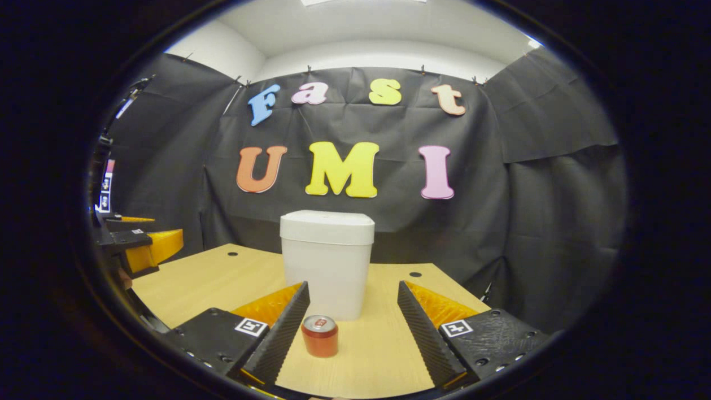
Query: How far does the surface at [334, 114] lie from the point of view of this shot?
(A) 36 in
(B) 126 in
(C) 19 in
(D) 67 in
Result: A
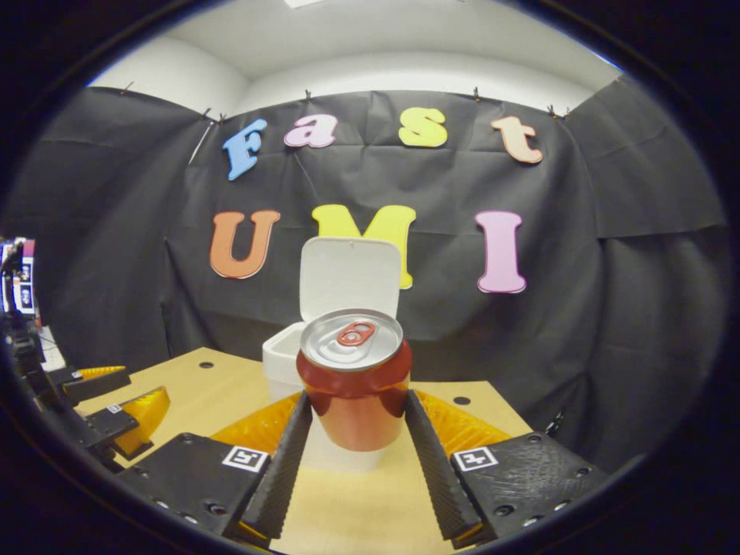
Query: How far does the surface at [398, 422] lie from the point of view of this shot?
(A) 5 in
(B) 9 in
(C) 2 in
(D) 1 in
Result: A
